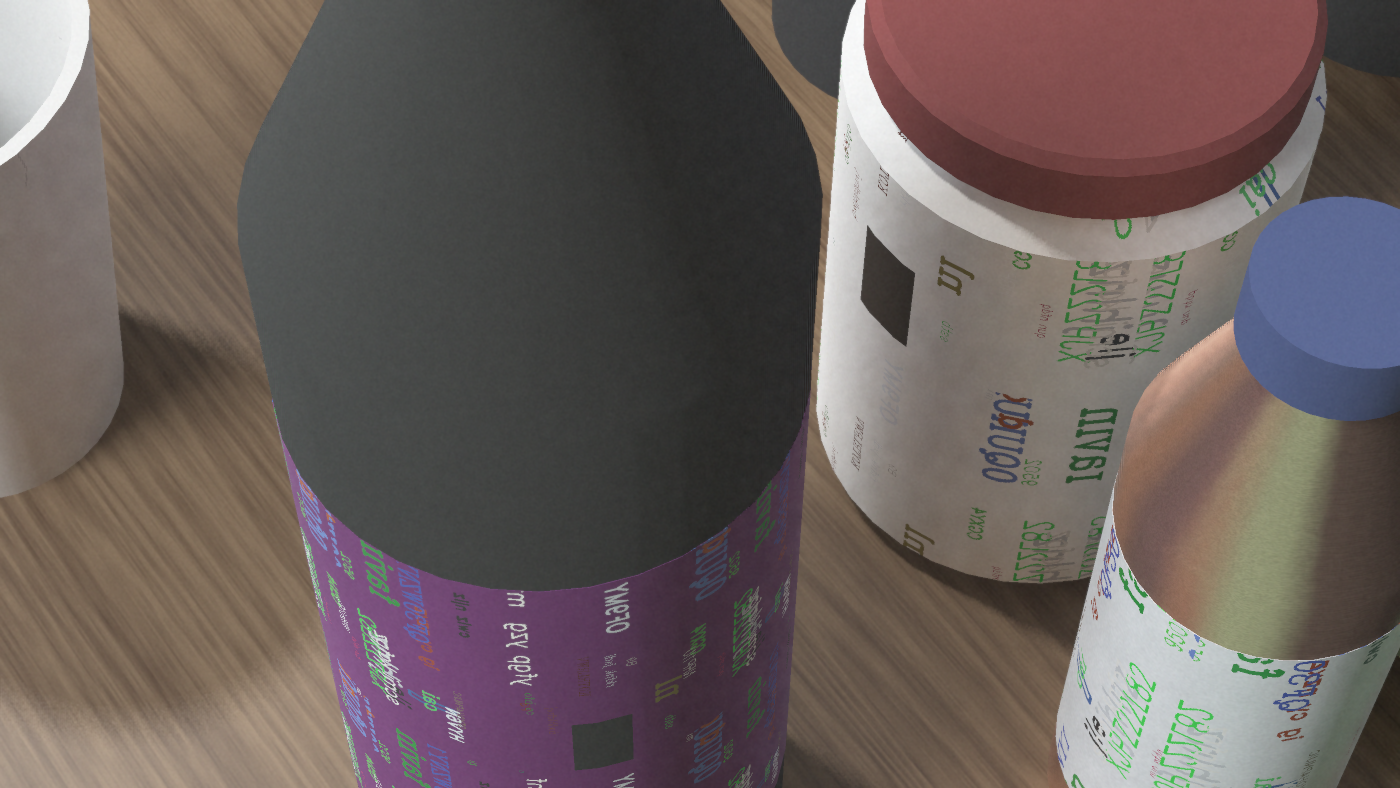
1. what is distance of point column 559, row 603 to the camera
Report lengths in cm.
About 36.6 centimeters
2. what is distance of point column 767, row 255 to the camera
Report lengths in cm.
About 33.9 centimeters
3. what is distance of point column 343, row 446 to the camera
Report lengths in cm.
About 34.9 centimeters
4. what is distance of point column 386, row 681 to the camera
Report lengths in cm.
About 40.1 centimeters
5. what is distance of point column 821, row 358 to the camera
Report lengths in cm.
About 53.6 centimeters
